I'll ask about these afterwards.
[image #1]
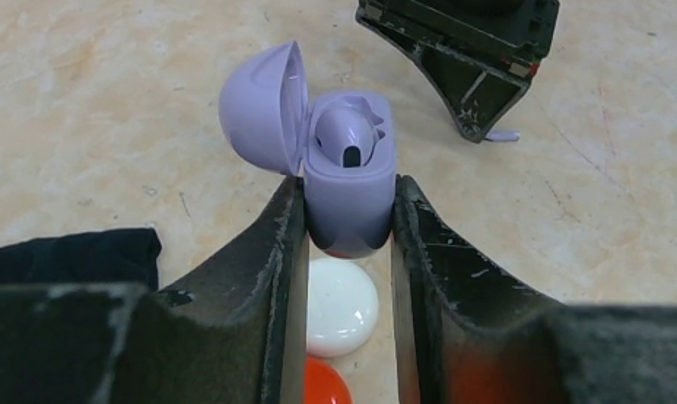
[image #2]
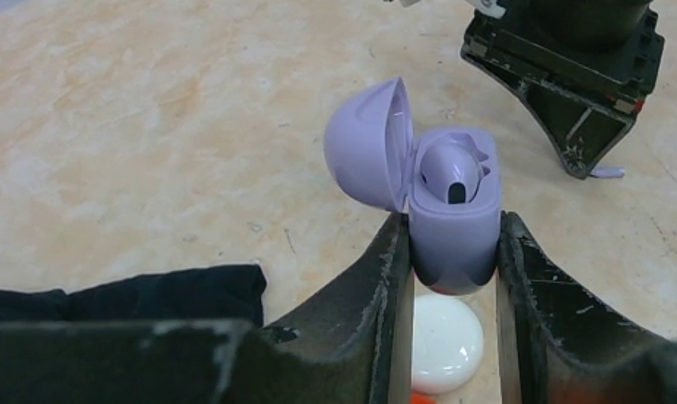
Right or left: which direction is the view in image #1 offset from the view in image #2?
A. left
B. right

B

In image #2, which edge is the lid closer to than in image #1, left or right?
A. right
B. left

A

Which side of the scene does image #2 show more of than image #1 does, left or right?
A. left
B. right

A

